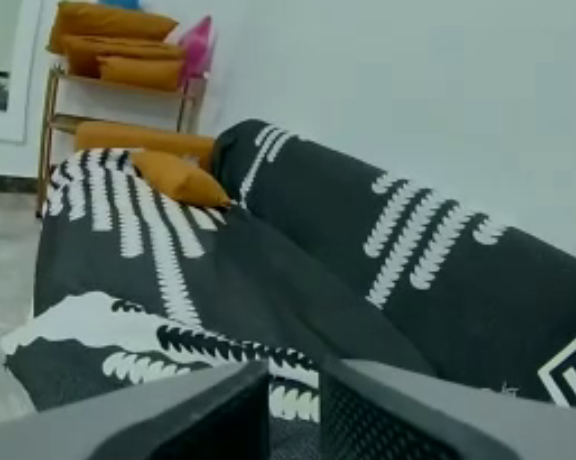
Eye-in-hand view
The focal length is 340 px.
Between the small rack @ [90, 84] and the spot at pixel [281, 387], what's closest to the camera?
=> The spot at pixel [281, 387].
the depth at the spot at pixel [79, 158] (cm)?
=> 99.3 centimetres.
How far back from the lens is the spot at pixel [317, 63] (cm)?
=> 100.5 centimetres.
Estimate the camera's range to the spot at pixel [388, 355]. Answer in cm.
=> 54.9 centimetres.
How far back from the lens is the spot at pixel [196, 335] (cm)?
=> 45.8 centimetres.
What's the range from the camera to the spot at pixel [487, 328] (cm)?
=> 49.1 centimetres.
